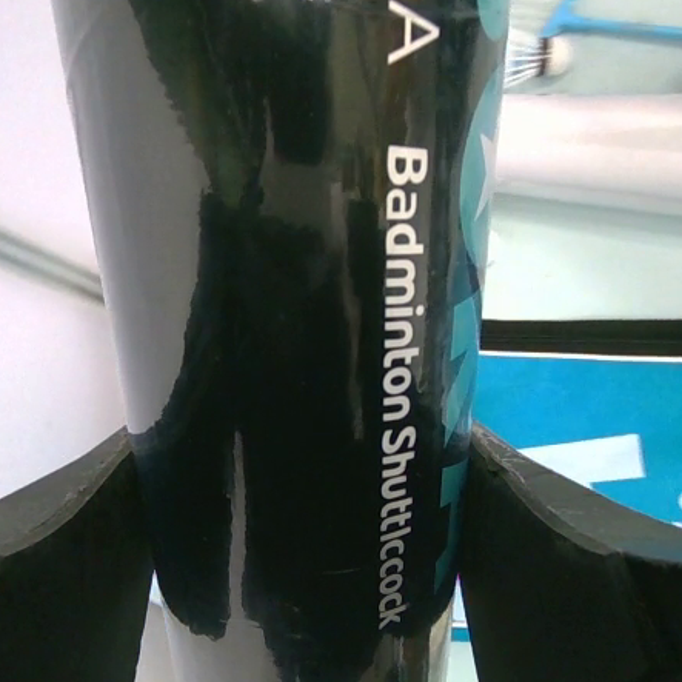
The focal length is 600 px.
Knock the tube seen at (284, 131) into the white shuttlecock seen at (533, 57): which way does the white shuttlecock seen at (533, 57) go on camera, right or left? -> right
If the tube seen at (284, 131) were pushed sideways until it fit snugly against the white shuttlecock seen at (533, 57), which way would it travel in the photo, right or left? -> right
